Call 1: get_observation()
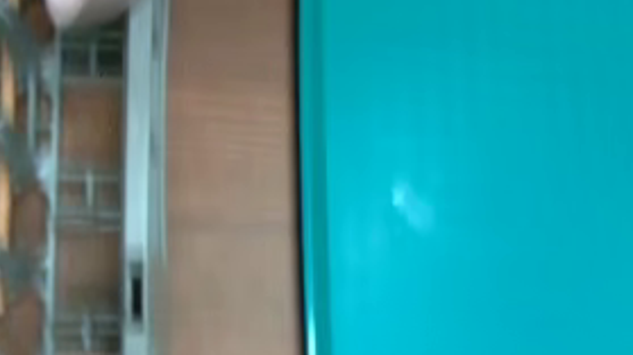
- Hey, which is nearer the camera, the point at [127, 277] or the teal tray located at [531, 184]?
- The point at [127, 277]
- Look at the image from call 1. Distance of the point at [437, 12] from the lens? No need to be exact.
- Roughly 461 millimetres
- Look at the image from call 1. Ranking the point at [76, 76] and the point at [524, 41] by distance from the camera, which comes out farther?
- The point at [524, 41]
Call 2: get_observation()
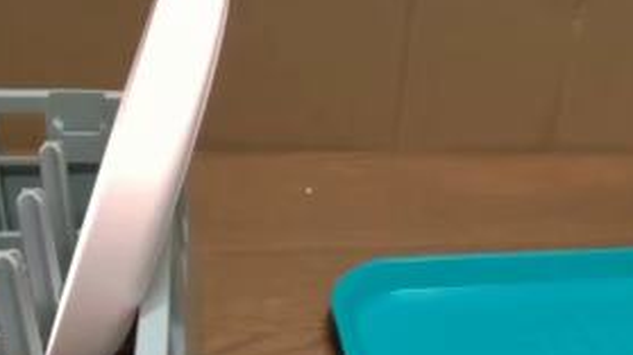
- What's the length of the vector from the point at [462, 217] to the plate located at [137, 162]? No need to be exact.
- Roughly 353 millimetres
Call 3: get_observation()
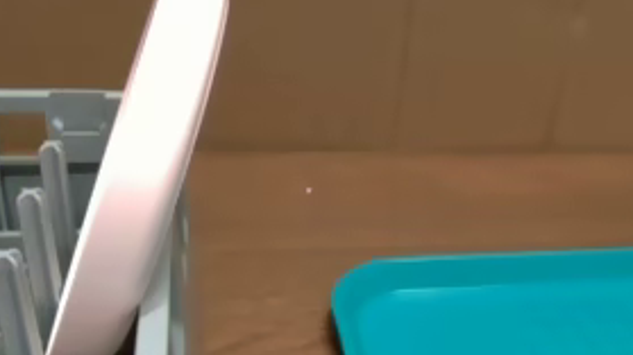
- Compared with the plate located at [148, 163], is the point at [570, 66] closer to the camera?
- No
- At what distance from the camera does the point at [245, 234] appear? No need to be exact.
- Roughly 497 millimetres
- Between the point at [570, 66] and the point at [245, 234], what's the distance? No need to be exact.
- Roughly 321 millimetres
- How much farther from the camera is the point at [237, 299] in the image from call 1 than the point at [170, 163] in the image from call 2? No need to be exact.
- 179 millimetres
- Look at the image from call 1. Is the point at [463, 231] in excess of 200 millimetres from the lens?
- Yes
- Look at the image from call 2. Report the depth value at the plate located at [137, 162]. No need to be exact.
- Roughly 218 millimetres
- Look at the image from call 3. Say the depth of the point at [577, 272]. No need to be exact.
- Roughly 454 millimetres
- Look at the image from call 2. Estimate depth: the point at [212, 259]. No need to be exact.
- Roughly 468 millimetres
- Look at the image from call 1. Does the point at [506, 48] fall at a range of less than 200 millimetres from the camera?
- No
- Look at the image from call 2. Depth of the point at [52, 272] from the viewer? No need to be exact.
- Roughly 338 millimetres
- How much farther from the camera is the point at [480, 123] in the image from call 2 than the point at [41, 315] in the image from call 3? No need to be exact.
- 298 millimetres
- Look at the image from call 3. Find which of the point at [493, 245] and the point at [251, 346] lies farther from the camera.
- The point at [493, 245]
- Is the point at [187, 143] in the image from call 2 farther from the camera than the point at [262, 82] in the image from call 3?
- No
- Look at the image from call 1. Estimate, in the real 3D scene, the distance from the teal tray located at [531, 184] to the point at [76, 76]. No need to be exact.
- Roughly 266 millimetres
